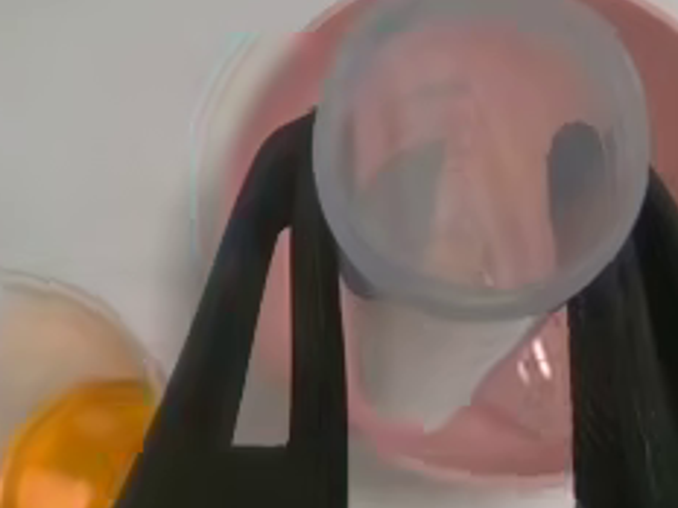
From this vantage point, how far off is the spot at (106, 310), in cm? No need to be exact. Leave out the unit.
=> 32
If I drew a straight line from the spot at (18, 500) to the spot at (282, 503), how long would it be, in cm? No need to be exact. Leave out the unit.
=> 24
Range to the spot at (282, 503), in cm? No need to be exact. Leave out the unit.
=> 8
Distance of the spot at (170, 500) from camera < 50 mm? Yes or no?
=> no
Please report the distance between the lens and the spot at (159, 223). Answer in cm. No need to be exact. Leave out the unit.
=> 33
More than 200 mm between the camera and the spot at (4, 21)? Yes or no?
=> yes
